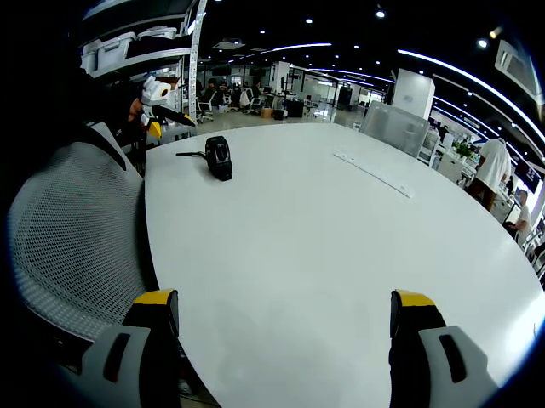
Of the spot at pixel (174, 127) and the spot at pixel (324, 257), the one nearer the lens is the spot at pixel (324, 257).
The camera is separated from the spot at pixel (351, 72) by 4846 mm.
The spot at pixel (167, 217) sits 284 mm from the camera.
The spot at pixel (304, 302) appears at a camera distance of 195 mm.
The distance from the camera to the spot at pixel (163, 303) is 75 mm.
The 3D distance between the spot at pixel (174, 127) and the spot at pixel (167, 217) comes to 1065 mm.
Straight-line distance, the spot at pixel (163, 303) to the spot at pixel (351, 72): 7478 mm.
